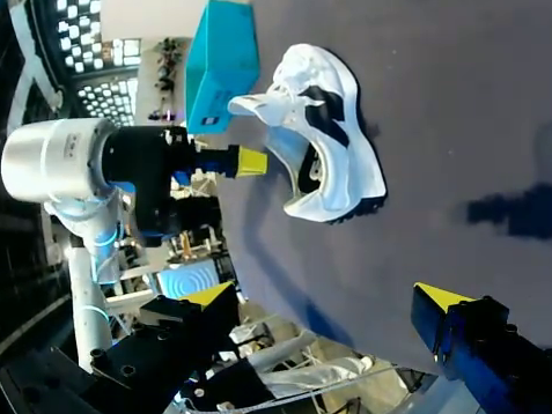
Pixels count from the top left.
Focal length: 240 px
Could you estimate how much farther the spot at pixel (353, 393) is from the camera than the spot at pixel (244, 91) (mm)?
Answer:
It's 1171 mm farther away.
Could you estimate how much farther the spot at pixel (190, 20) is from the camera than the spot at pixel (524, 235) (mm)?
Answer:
It's 4260 mm farther away.
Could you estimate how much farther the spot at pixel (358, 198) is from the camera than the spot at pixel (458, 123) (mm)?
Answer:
It's 99 mm farther away.
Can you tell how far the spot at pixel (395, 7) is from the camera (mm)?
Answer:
I'd say 205 mm.
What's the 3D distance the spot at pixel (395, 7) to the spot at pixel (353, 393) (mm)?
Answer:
It's about 2688 mm.
